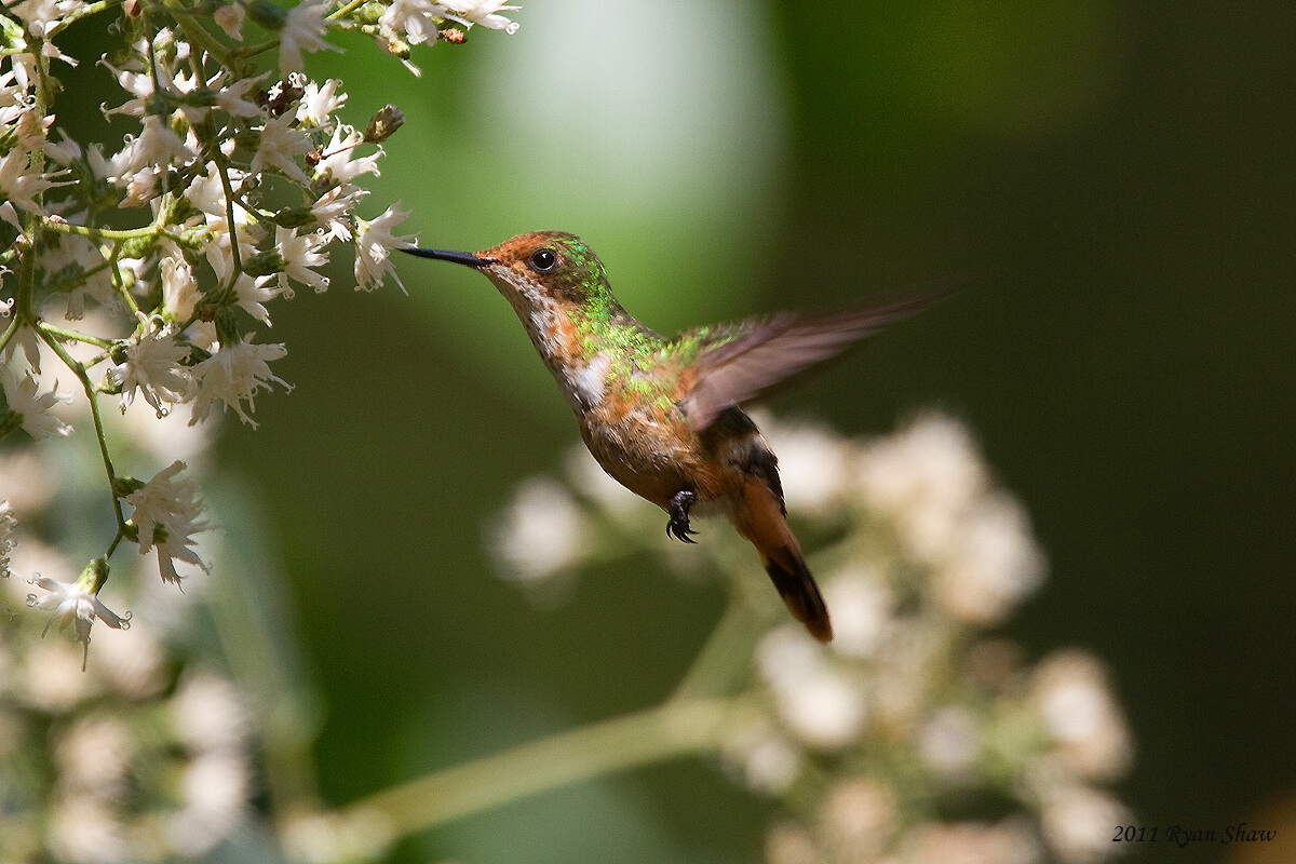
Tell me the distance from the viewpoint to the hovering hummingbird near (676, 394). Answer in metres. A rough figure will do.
0.26 metres
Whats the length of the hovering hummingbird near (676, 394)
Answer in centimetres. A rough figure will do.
7 centimetres
